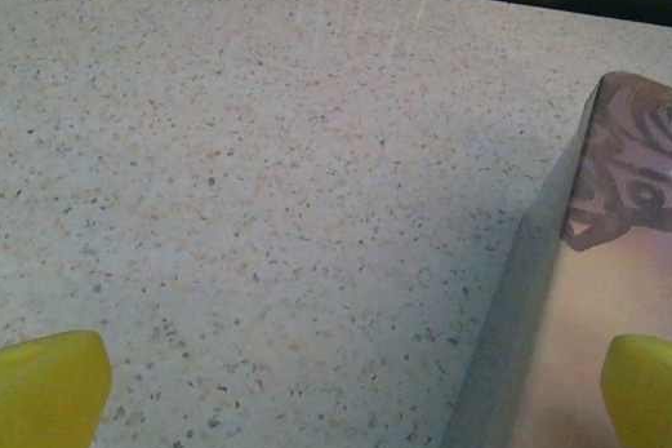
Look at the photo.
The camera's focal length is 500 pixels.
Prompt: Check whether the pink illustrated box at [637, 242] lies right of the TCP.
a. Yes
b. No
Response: a.

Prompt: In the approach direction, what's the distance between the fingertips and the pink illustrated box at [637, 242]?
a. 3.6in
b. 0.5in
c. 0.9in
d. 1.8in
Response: d.

